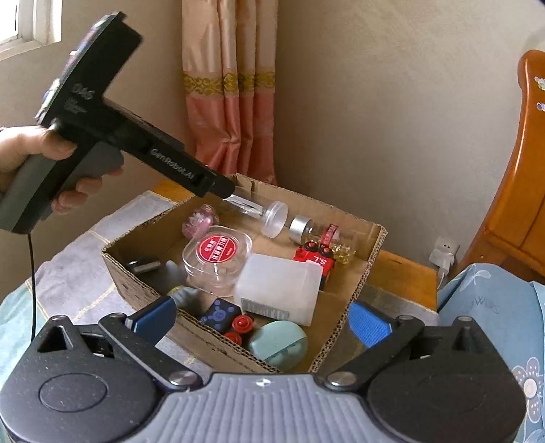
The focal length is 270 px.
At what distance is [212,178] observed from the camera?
7.33 inches

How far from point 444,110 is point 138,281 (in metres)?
0.833

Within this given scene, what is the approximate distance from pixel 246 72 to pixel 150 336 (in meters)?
0.685

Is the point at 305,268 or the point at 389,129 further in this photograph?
the point at 389,129

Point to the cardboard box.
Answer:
(344, 303)

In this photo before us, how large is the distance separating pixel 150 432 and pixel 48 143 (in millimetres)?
171

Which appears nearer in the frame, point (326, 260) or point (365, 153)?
point (326, 260)

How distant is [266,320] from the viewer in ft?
0.886

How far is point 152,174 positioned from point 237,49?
42.2cm

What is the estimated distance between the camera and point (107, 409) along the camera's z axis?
0.037 meters

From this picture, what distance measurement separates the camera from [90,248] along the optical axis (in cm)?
35.6

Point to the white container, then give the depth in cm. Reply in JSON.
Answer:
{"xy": [280, 289], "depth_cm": 26.0}

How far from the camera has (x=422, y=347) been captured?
0.077m

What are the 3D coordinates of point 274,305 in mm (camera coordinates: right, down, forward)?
(2, 80, 250)

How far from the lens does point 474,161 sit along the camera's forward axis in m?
0.629

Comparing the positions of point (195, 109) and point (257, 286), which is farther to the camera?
point (195, 109)

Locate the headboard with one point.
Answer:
[526, 191]

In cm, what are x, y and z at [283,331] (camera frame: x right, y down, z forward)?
(1.1, 10.3, 24.1)

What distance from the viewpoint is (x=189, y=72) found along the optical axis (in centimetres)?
61.4

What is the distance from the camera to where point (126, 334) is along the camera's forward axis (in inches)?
2.79
